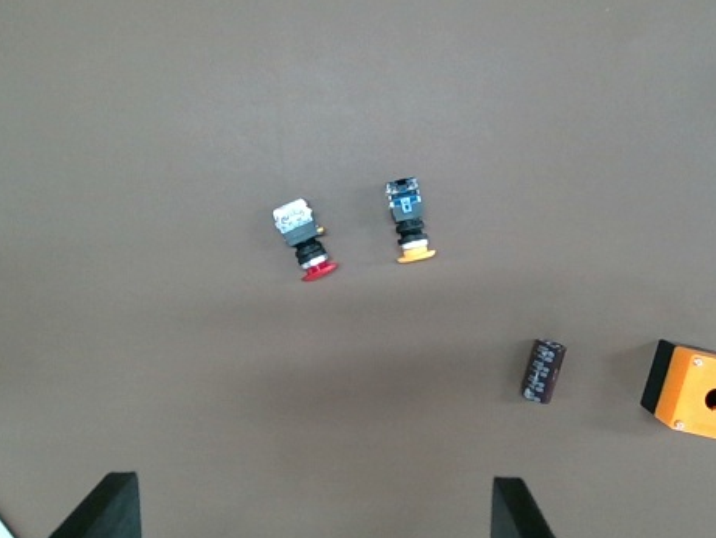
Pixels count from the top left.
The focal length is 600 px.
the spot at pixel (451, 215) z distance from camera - 0.613 m
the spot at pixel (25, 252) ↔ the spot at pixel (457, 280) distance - 0.445 m
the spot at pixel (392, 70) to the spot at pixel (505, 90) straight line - 0.114 m
